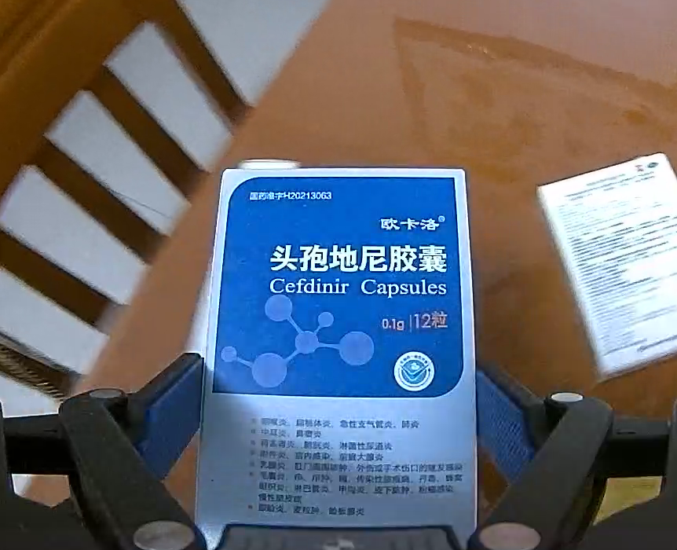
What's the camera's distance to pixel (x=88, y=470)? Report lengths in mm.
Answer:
Around 70 mm.
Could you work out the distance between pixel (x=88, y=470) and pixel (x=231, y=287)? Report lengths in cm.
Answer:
approx 7.0 cm
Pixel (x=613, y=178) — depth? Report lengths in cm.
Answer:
Close to 24.9 cm.
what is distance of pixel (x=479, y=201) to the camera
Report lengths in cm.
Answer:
Its depth is about 27.1 cm.
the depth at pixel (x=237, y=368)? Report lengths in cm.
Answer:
It's about 13.0 cm away.
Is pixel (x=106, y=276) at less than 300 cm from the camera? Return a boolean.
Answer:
True
